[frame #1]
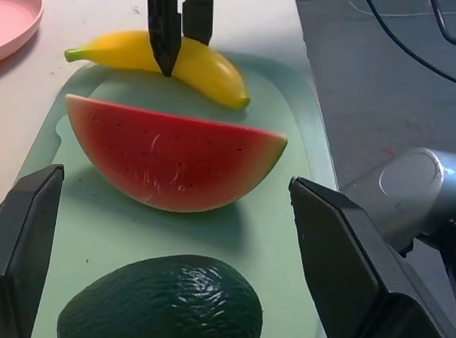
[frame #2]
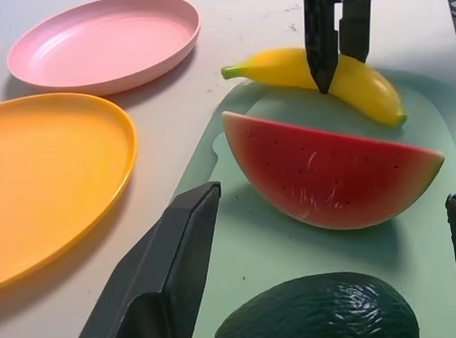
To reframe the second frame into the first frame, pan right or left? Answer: right
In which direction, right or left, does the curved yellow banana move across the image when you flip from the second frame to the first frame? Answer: left
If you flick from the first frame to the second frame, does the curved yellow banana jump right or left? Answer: right
